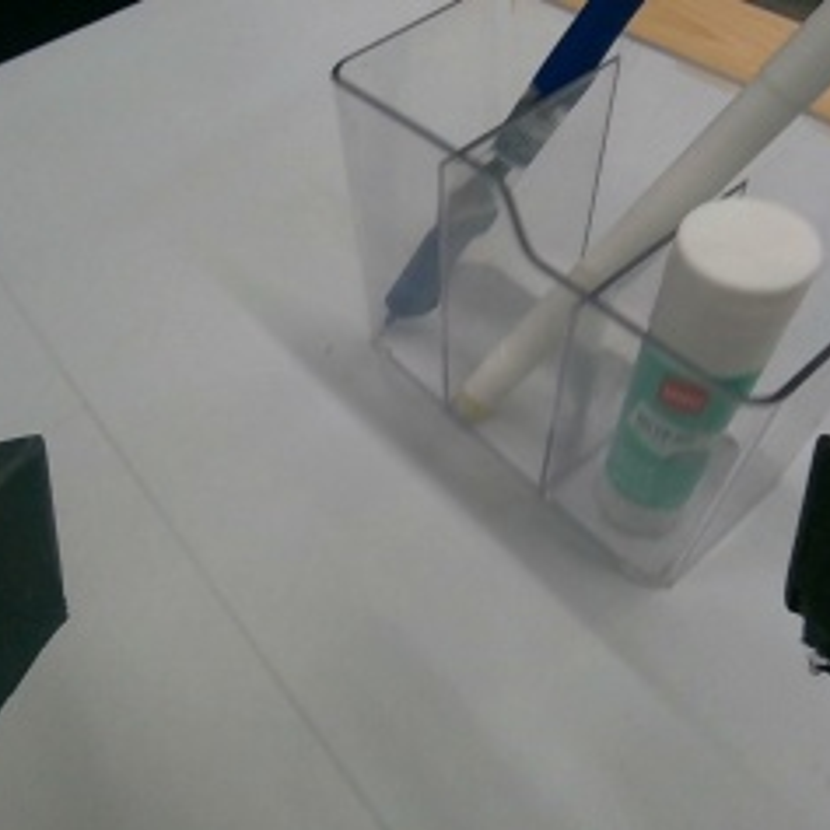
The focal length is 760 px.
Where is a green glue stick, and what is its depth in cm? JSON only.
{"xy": [744, 264], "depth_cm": 14.1}
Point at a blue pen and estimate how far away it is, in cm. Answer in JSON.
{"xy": [579, 54], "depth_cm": 18.3}
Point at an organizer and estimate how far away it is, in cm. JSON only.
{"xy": [499, 225], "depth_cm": 16.4}
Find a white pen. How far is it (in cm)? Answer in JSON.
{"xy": [800, 75], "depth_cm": 14.8}
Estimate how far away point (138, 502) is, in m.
0.240
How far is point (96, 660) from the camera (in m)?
0.211
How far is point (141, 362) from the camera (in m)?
0.274
